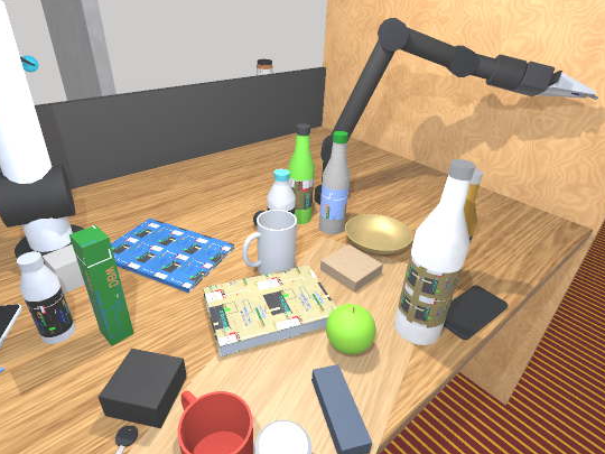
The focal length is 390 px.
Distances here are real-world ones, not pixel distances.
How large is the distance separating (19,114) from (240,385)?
56.9 centimetres

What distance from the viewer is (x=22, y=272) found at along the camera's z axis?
544 millimetres

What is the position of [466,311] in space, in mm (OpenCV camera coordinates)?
(291, 149, 703)

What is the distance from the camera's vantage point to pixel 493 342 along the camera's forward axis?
4.277 ft

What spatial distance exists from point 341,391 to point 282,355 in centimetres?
11.4

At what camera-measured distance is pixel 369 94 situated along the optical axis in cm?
87.1

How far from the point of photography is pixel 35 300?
556 millimetres

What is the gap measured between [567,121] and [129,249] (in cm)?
104.3

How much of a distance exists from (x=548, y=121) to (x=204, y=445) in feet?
3.353

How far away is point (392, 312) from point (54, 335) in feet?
1.819

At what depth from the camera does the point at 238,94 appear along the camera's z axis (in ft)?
4.091

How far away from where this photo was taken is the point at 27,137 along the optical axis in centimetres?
65.4

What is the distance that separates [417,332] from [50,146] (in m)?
0.945

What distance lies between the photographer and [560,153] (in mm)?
975

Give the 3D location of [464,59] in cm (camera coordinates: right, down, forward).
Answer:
(34.8, -35.9, 84.5)

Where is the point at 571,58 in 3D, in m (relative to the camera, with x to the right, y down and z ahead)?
(0.610, -0.381, 0.895)

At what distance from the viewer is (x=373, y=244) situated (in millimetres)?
870

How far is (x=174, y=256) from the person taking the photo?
79.1 cm
